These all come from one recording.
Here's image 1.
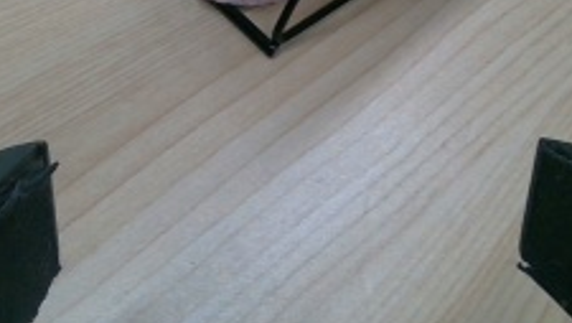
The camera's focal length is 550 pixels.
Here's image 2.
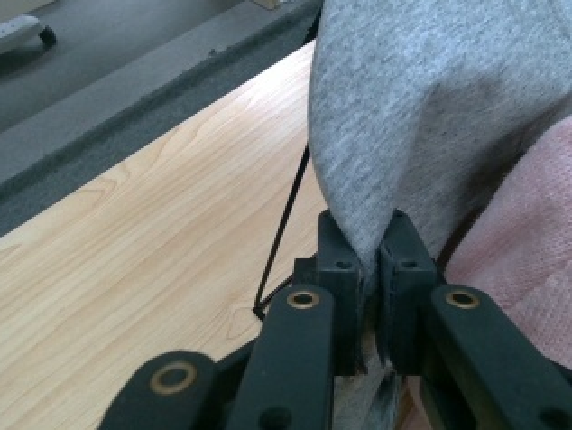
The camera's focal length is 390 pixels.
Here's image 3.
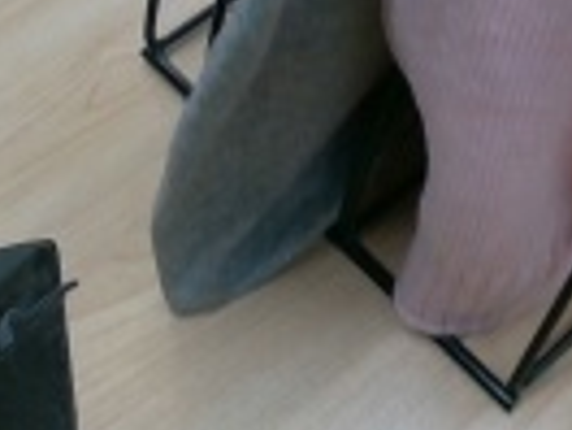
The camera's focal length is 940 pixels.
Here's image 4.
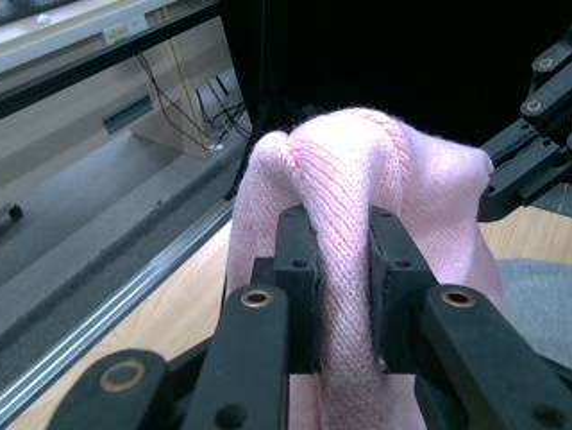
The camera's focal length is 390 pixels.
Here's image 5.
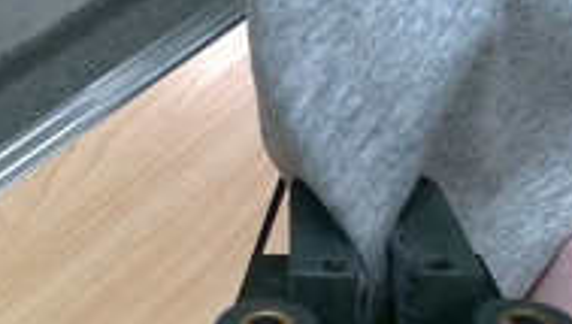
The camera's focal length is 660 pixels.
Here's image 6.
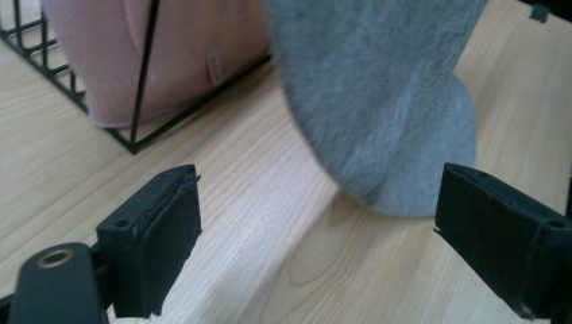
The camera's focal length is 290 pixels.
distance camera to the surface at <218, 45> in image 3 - 18.6 centimetres
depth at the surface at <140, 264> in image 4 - 139.3 centimetres
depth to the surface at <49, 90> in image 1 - 17.4 centimetres
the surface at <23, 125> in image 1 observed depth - 16.7 centimetres
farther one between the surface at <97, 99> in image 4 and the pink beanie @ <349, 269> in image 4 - The surface at <97, 99> in image 4
